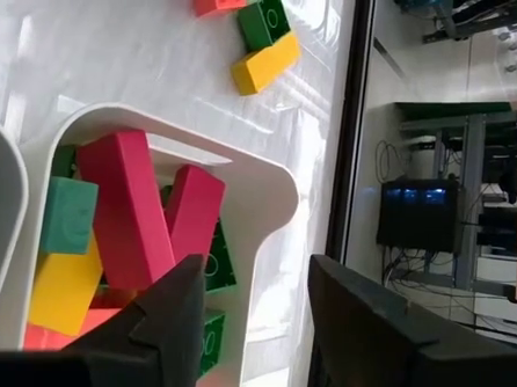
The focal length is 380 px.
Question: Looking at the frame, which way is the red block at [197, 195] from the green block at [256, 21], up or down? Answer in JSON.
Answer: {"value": "down"}

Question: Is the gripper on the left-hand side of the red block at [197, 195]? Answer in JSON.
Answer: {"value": false}

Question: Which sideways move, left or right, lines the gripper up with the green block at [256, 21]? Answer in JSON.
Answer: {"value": "right"}

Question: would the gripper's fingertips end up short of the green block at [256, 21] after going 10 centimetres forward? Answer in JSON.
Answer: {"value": true}

